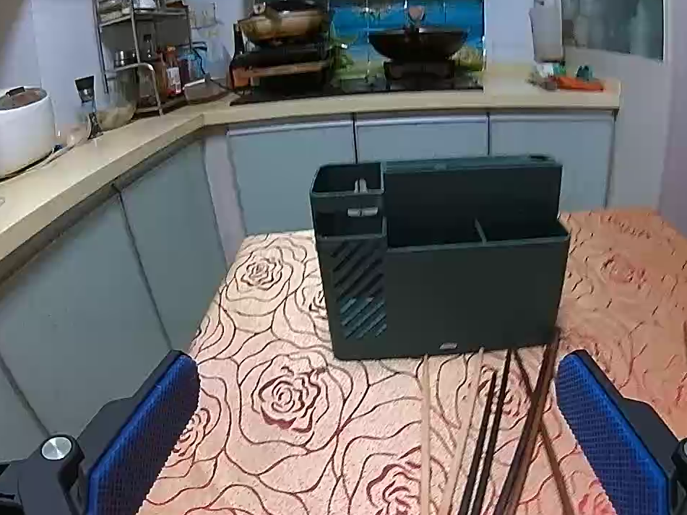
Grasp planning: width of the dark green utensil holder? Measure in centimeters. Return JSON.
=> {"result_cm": 20.6}
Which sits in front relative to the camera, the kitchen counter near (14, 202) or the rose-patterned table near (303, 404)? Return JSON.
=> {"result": "rose-patterned table"}
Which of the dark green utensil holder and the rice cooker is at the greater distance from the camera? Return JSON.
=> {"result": "rice cooker"}
